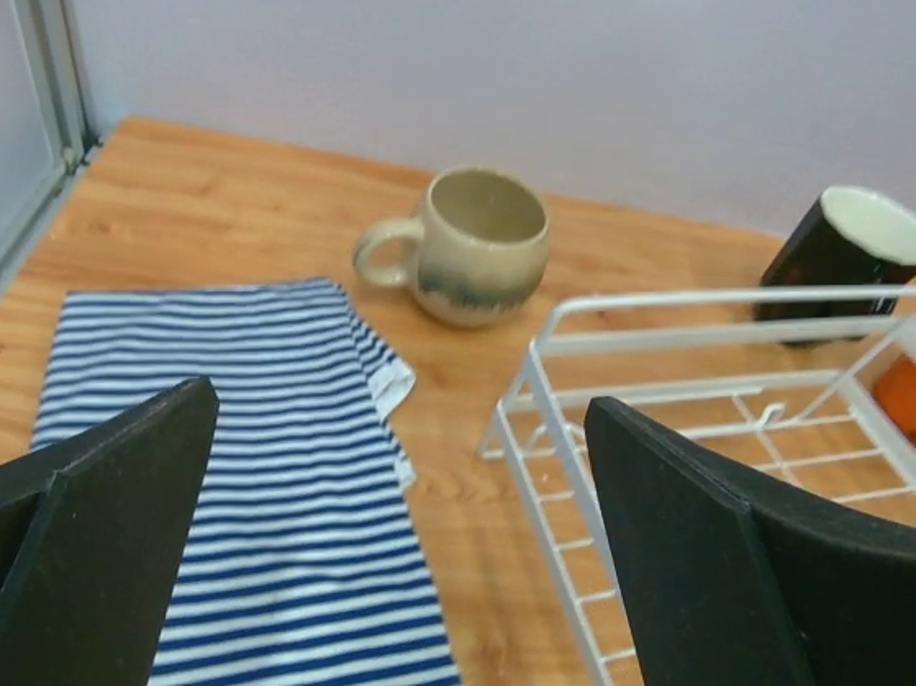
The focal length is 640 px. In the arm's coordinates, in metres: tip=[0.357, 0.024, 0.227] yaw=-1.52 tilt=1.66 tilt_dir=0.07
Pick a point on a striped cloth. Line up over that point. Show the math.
Striped cloth: at (261, 465)
Where the gripper would land: (327, 673)
Offset right in the picture ~ -0.049 m
Offset up in the picture ~ 0.103 m
Picture right, in the arm's axes = (cos(yaw), sin(yaw)) = (cos(-1.52), sin(-1.52)) = (0.051, -0.999)
Picture up, in the arm's axes = (-sin(yaw), cos(yaw)) = (0.999, 0.051)
Move = offset right * picture right + offset up * picture up = -0.049 * (0.051, -0.999) + 0.103 * (0.999, 0.051) = (0.100, 0.054) m
Goal = tip + move = (0.357, 0.024) + (0.100, 0.054) = (0.457, 0.078) m
Distance to move = sqrt(0.100**2 + 0.054**2) = 0.114 m
Lined up before the move (within 0.02 m)? 0.114 >= 0.02, so no
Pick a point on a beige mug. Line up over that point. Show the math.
Beige mug: at (477, 246)
Where the gripper would land: (327, 673)
Offset right in the picture ~ 0.061 m
Offset up in the picture ~ 0.223 m
Picture right, in the arm's axes = (cos(yaw), sin(yaw)) = (cos(-1.52), sin(-1.52)) = (0.051, -0.999)
Picture up, in the arm's axes = (-sin(yaw), cos(yaw)) = (0.999, 0.051)
Move = offset right * picture right + offset up * picture up = 0.061 * (0.051, -0.999) + 0.223 * (0.999, 0.051) = (0.226, -0.050) m
Goal = tip + move = (0.357, 0.024) + (0.226, -0.050) = (0.583, -0.026) m
Distance to move = sqrt(0.226**2 + (-0.050)**2) = 0.231 m
Lined up before the move (within 0.02 m)? 0.231 >= 0.02, so no
